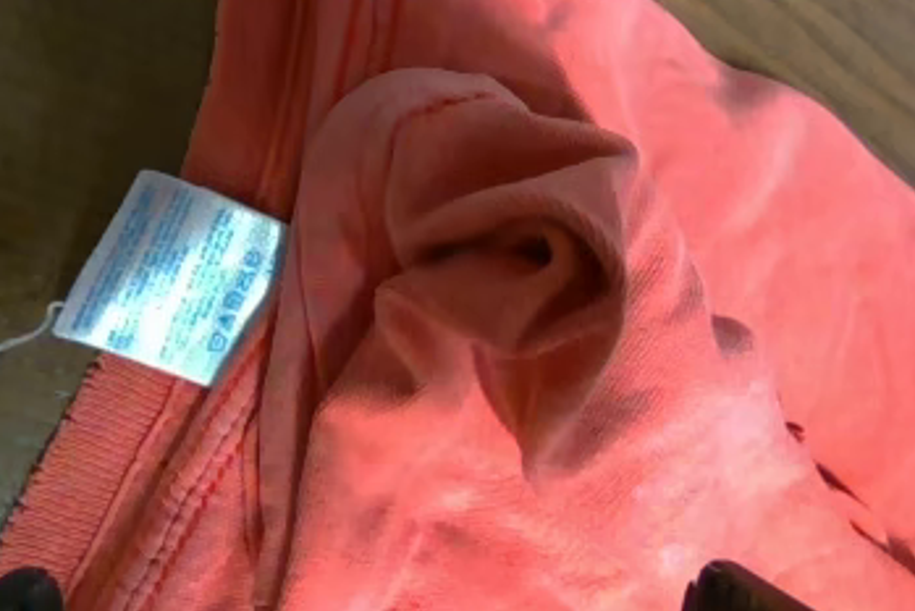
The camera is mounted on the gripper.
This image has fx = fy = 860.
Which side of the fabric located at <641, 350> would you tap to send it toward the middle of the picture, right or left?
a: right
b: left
a: right
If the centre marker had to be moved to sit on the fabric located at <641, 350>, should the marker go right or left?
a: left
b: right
b: right
